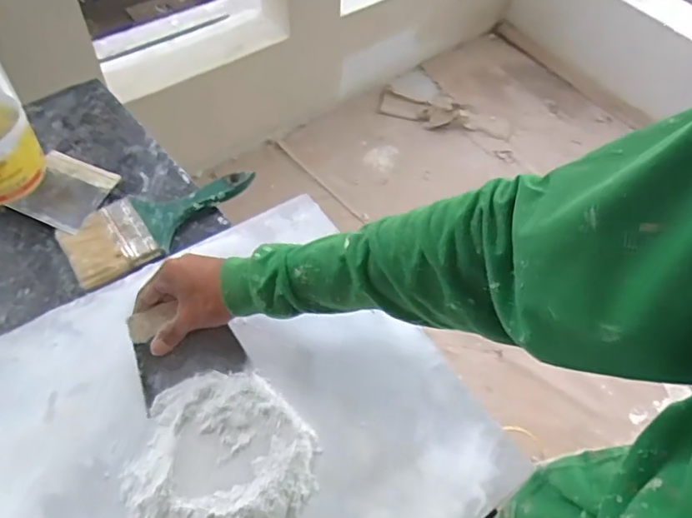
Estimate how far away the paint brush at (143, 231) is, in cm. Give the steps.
Opposite edges: (68, 262), (255, 173)
Actual span parallel to the image plane ≈ 24.6 cm
Span in the image = sqrt((255 - 68)^2 + (262 - 173)^2) = 207 px
Focal length ≈ 550 px
Depth = focal length * actual span / span in the image = 550 * 24.6 / 207 = 65.4 cm
